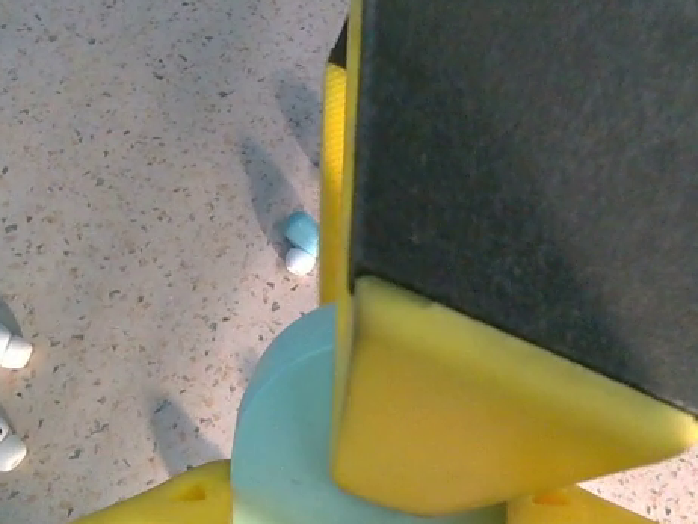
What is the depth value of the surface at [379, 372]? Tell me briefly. Roughly 53 mm from the viewpoint.
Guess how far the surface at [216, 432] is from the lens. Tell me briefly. Roughly 225 mm.
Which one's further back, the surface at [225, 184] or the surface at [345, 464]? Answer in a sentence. It's the surface at [225, 184].
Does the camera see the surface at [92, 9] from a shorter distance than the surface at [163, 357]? no
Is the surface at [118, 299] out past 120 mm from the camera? yes
